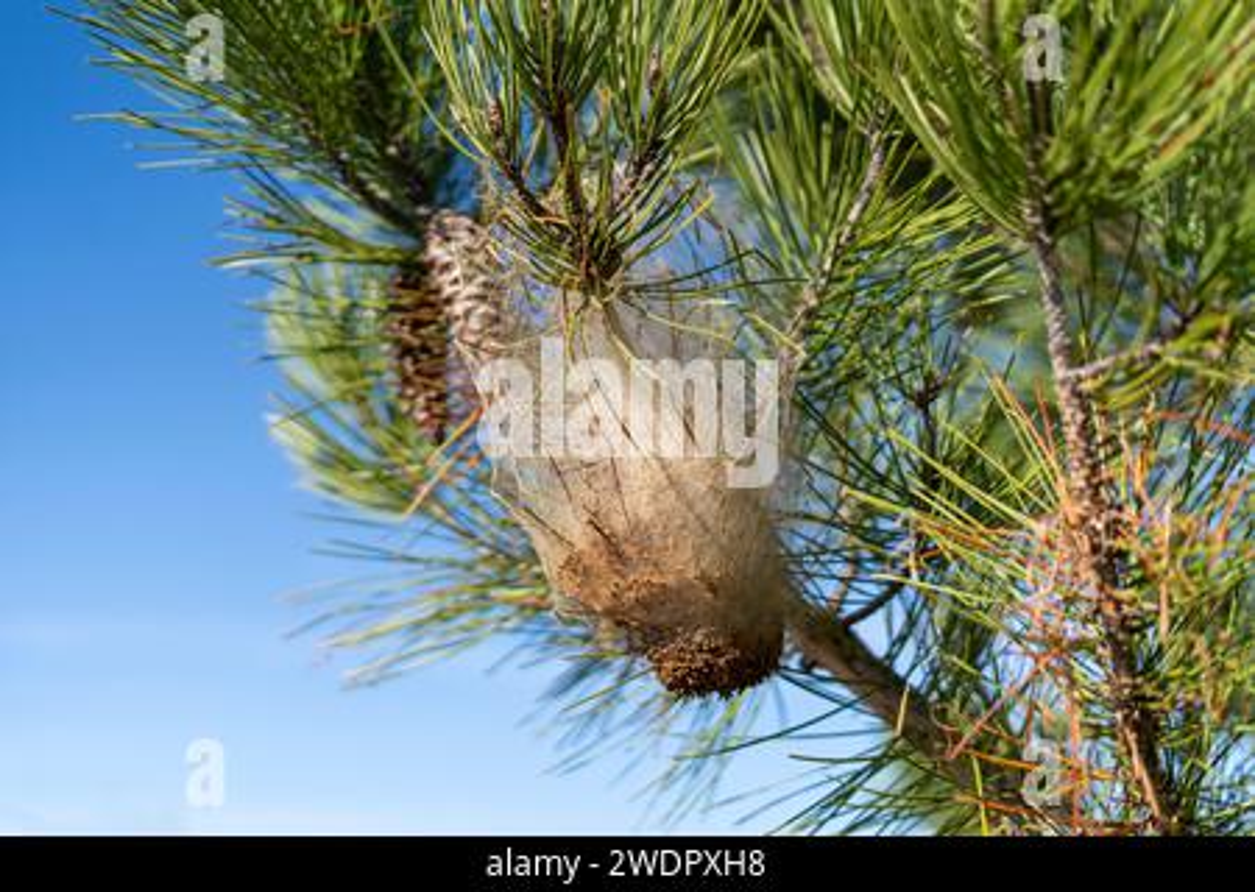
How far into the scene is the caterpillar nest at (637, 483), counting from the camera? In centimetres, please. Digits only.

66.3

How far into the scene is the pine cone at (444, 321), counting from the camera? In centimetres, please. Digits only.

82.6

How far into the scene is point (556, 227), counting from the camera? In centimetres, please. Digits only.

64.7

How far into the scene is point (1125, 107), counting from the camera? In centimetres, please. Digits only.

54.0

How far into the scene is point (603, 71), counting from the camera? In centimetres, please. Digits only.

64.3

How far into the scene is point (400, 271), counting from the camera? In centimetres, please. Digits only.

86.0

